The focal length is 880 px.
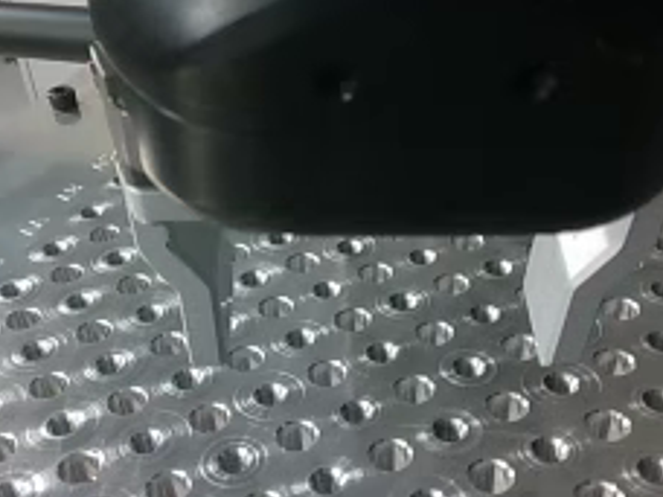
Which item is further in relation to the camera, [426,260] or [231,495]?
[426,260]

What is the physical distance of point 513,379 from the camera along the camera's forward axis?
7.58 inches

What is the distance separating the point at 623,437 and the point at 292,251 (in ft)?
0.327

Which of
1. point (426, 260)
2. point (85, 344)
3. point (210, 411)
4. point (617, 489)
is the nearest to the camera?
point (617, 489)

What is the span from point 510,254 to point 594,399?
0.056 metres

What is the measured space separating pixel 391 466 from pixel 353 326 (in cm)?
4.5

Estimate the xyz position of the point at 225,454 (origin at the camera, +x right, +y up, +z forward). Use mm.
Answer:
(-22, -42, 178)

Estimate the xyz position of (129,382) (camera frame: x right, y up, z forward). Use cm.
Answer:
(-4.6, -3.0, 19.8)

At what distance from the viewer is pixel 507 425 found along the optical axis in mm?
181

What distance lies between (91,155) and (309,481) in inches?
6.33

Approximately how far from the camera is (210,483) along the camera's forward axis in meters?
0.172

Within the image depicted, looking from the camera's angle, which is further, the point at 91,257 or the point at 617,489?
the point at 91,257

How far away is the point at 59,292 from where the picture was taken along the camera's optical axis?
0.229 meters

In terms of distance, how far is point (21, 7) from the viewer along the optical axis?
1.634 ft

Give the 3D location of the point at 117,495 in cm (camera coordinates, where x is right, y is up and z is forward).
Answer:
(-4.2, -4.9, 17.1)

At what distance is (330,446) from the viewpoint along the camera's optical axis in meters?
0.179

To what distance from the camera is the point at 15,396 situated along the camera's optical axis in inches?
7.72

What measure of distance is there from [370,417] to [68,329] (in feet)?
0.264

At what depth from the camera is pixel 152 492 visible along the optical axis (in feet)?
0.561

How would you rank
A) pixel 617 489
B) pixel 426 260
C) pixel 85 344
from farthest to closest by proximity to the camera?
1. pixel 426 260
2. pixel 85 344
3. pixel 617 489

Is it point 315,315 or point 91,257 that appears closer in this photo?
point 315,315

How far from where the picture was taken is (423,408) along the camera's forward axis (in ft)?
0.612
